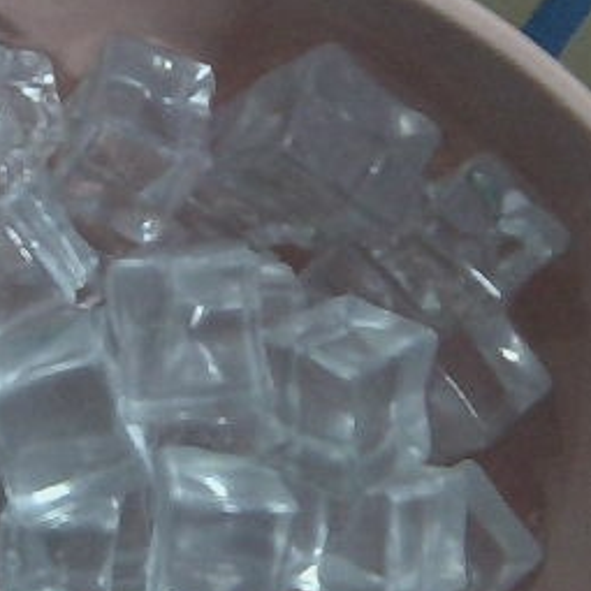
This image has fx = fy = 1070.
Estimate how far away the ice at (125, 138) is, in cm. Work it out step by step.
Real size ≈ 2.2 cm
Edges: (67, 124), (206, 159)
Size in pixels = sqrt((206 - 67)^2 + (159 - 124)^2) = 143 px
Depth = focal length * real size / size in pixels = 1070 * 2.2 / 143 = 16.5 cm
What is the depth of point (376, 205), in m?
0.161
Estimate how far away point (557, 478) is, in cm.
17.8
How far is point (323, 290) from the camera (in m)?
0.169
